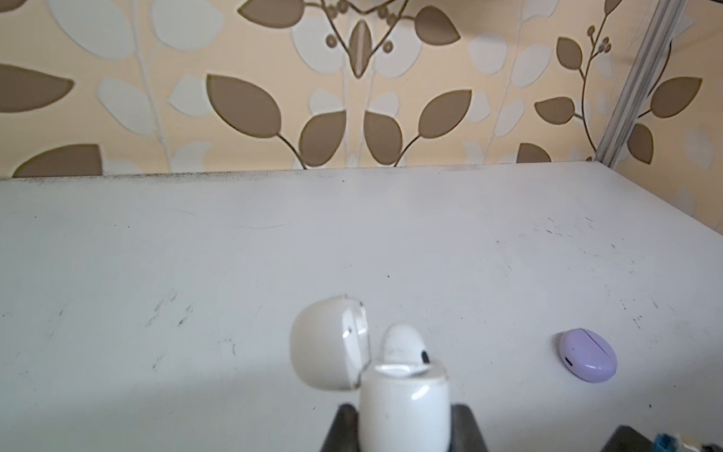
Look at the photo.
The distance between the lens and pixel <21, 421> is 10.8 in.
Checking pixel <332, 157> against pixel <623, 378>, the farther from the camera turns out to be pixel <332, 157>.
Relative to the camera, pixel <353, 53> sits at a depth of 22.2 in.
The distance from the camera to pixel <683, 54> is 25.2 in.
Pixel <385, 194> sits 22.2 in from the camera.
